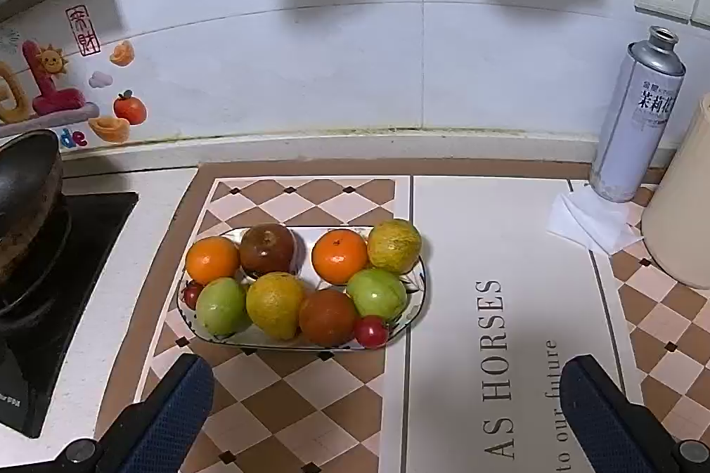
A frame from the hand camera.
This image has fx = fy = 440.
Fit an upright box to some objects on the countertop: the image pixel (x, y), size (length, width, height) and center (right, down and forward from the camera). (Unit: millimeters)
- white tissue: [581, 216]; [117, 104, 22]; [312, -26, 497] mm

